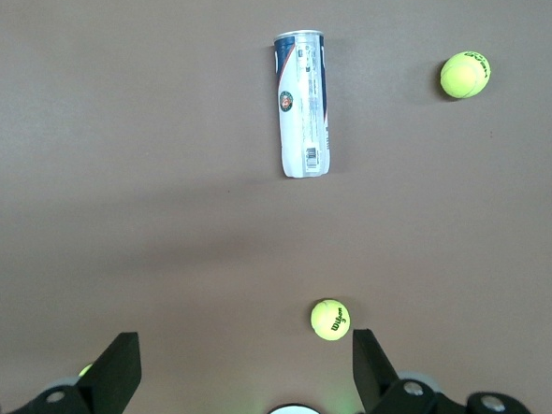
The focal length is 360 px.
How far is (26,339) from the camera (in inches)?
27.53

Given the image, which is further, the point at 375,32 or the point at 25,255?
the point at 25,255

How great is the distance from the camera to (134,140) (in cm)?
60.7

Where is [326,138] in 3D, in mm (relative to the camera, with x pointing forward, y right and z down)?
(551, 77, -104)

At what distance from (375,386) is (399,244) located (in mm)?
559

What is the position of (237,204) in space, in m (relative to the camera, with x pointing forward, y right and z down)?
(0.630, -0.068, -0.005)

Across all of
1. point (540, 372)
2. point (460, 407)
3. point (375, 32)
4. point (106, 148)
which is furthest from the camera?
point (540, 372)

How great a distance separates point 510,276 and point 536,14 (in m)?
0.43

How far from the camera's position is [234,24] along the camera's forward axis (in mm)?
564

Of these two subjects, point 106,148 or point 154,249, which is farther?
point 154,249

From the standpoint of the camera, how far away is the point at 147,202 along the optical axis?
631 mm

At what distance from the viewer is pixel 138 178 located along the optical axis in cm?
62.1

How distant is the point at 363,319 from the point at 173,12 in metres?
0.62

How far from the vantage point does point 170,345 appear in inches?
27.43

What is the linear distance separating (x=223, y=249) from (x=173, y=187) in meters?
0.14

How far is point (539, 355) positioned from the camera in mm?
690

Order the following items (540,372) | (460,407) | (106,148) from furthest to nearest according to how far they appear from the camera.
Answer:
(540,372) → (106,148) → (460,407)

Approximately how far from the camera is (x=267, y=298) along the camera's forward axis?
2.201ft

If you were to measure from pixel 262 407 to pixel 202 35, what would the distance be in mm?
703

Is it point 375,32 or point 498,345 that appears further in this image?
point 498,345

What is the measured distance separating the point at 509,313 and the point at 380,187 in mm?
347

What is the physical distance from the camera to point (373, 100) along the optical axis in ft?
1.93

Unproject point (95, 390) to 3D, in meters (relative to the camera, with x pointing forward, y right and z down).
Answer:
(0.113, -0.057, 0.058)
